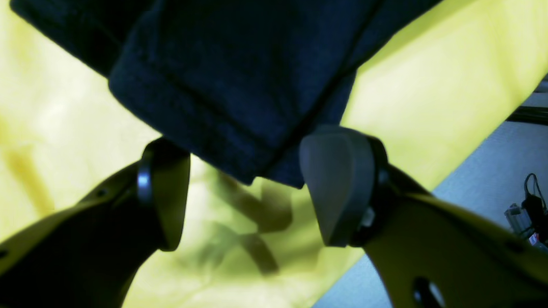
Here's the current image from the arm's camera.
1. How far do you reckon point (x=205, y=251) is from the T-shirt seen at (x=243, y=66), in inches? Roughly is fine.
Roughly 4 inches in a straight line.
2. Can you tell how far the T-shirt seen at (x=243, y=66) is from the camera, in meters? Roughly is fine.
Roughly 0.13 meters.
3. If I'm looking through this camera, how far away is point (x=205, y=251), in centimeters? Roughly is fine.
It's roughly 16 centimeters from the lens.
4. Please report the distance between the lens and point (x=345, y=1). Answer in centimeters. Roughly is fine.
I'd estimate 14 centimeters.
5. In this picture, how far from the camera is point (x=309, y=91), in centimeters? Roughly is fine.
14 centimeters or so.
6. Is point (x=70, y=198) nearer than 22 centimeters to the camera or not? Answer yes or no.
yes
